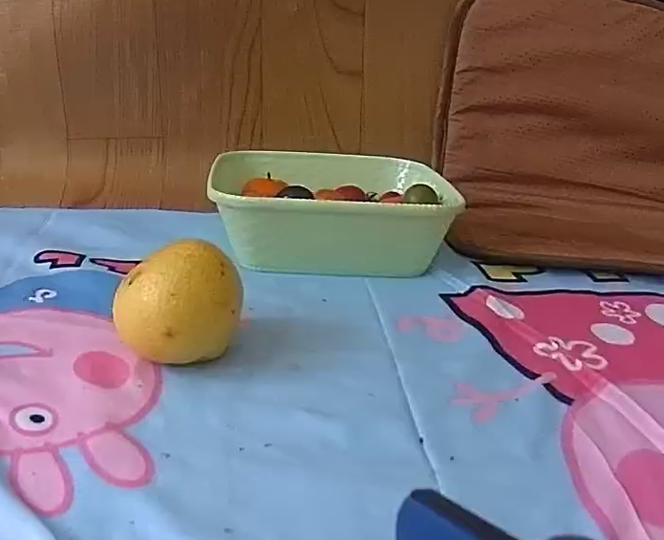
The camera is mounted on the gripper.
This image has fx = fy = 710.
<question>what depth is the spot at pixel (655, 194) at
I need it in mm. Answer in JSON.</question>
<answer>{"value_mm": 651}</answer>
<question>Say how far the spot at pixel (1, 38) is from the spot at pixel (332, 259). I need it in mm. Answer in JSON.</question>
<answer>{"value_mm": 360}</answer>
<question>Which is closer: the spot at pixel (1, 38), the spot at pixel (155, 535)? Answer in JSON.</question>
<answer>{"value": "spot at pixel (155, 535)"}</answer>
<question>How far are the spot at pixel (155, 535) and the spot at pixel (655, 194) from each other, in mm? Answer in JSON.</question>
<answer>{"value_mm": 588}</answer>
